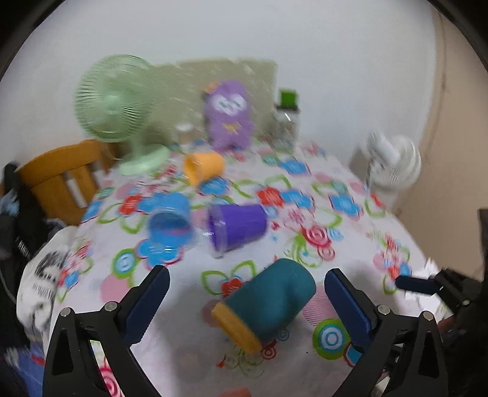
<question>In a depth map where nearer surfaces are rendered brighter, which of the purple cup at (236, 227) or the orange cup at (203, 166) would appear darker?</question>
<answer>the orange cup</answer>
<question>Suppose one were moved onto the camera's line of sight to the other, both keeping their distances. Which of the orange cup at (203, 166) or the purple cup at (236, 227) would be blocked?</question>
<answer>the orange cup</answer>
